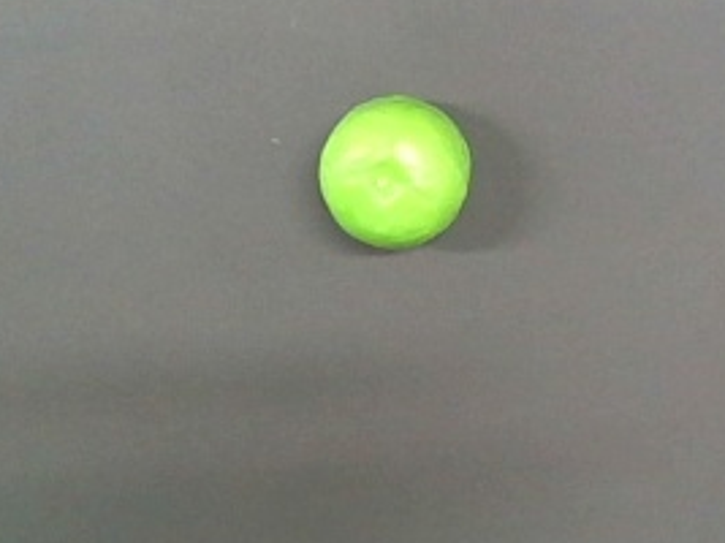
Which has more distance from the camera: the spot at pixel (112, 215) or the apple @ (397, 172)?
spot at pixel (112, 215)

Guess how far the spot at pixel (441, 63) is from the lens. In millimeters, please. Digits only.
565

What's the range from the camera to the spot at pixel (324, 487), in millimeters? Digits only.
629

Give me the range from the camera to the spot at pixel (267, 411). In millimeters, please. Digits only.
625

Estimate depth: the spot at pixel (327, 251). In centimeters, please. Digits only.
59.8

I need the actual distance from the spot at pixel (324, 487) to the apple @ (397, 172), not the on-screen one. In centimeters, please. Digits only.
21.4

